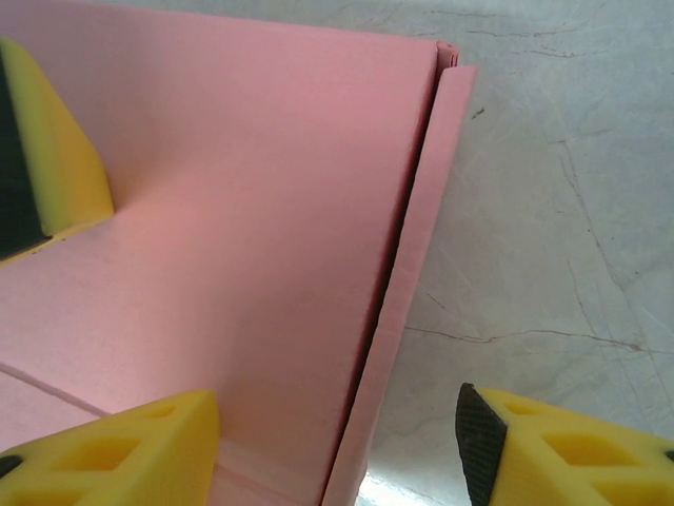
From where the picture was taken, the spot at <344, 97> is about 8.8 centimetres away.
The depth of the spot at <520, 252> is 11.6 centimetres.
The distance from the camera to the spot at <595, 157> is 11.1 centimetres.
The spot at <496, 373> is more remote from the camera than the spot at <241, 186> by 2.3 centimetres.
